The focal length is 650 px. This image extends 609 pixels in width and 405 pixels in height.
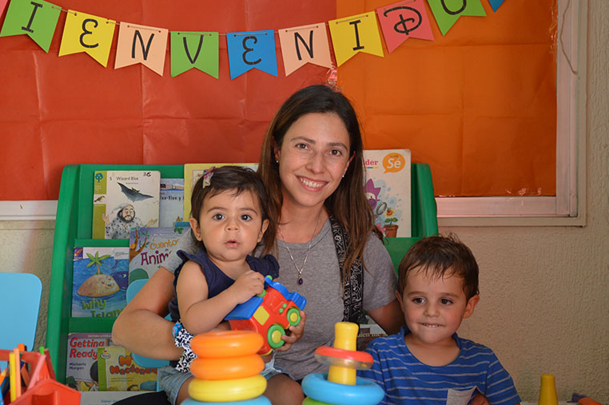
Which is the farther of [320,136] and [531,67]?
[531,67]

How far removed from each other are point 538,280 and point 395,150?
0.70 meters

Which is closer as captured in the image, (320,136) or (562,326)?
(320,136)

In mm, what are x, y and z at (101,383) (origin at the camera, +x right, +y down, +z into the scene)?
(-640, 568, 2039)

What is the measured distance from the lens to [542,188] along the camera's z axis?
226 centimetres

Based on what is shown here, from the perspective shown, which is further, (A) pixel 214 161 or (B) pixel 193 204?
(A) pixel 214 161

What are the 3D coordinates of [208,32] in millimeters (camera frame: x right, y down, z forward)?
(-332, -588, 2239)

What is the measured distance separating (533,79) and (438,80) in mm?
330

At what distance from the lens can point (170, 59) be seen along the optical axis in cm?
224

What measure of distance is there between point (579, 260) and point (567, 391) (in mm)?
464

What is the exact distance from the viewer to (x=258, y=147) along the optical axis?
7.43ft

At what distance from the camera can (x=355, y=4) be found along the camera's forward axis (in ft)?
7.34

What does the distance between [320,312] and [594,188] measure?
125 cm

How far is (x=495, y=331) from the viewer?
2.27 metres

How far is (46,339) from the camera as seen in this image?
196 cm

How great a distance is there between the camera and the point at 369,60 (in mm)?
2248

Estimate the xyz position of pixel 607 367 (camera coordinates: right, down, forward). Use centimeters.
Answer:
(106, 58, 225)

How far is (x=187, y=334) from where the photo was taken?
1.31 metres

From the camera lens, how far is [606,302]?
2255mm

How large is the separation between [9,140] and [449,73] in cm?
155

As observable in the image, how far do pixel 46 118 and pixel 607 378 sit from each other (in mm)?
2154
